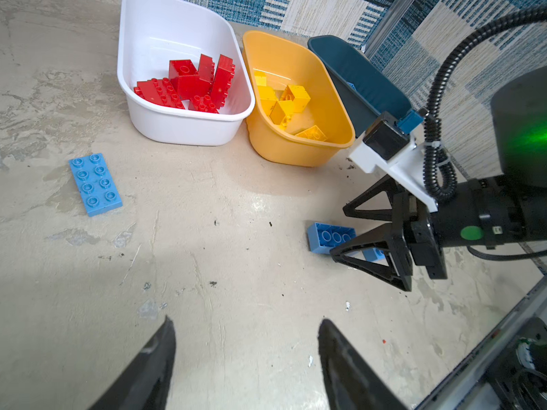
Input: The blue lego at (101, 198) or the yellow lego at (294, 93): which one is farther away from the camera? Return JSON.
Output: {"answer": "yellow lego"}
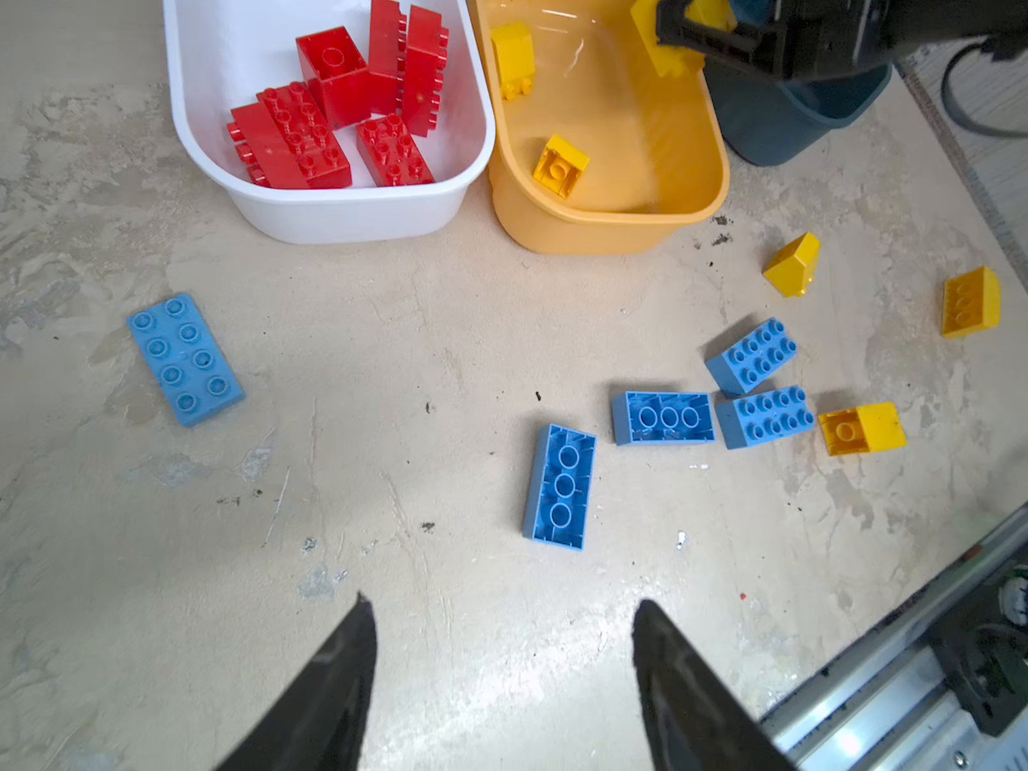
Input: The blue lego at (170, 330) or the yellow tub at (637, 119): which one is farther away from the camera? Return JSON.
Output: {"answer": "yellow tub"}
